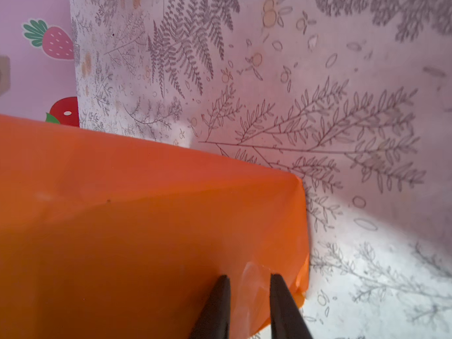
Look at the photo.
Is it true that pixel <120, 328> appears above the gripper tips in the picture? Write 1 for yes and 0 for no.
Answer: 0.
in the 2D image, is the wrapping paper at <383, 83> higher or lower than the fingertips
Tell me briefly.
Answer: The wrapping paper at <383, 83> is higher in the 2D image.
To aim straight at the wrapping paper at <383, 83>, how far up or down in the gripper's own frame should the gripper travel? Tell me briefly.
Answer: Roughly 7.3 cm up.
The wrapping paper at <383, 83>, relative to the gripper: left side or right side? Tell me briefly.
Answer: Right.
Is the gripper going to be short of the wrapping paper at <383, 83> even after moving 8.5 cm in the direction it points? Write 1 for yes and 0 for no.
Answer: 0
